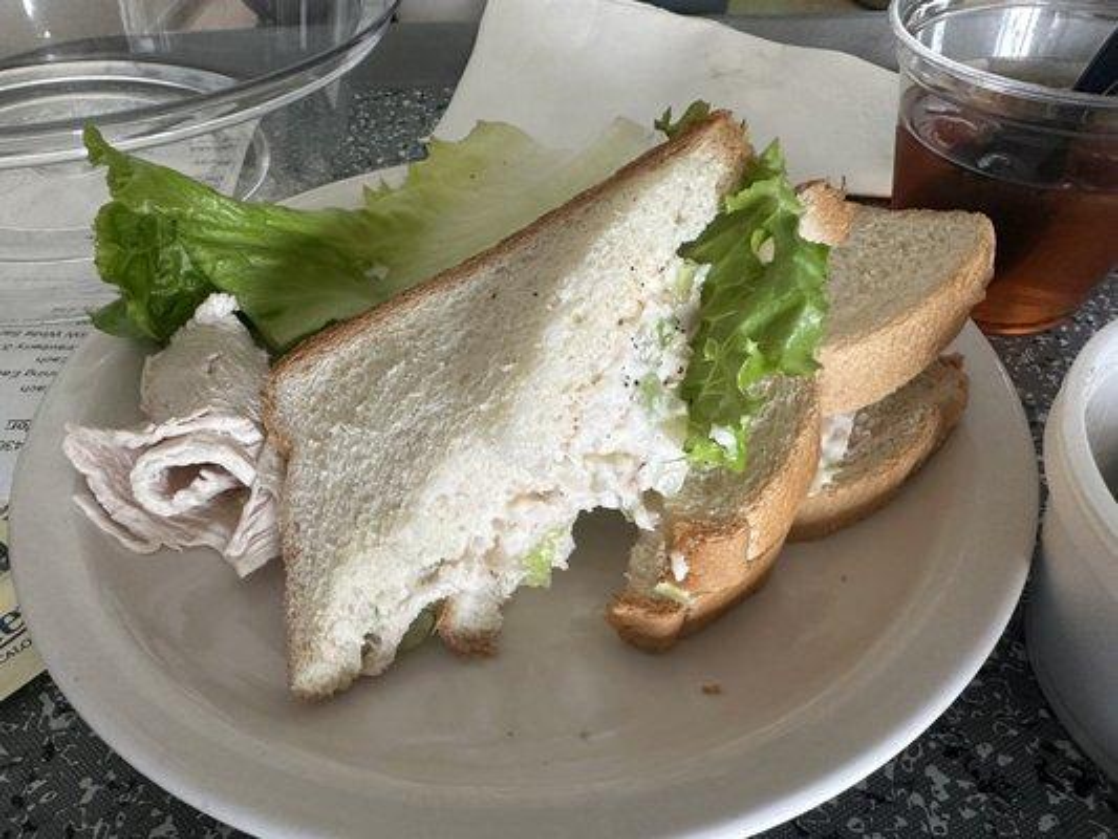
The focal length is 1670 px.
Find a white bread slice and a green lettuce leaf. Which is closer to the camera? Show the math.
White bread slice: at (479, 416), depth ~ 34.4 cm
Green lettuce leaf: at (324, 244), depth ~ 41.6 cm
Depths: 34.4 < 41.6
Closer: white bread slice
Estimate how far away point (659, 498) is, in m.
0.35
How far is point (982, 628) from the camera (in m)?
0.33
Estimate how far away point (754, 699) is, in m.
0.33
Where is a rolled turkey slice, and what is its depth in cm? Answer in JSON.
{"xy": [189, 449], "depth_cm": 35.7}
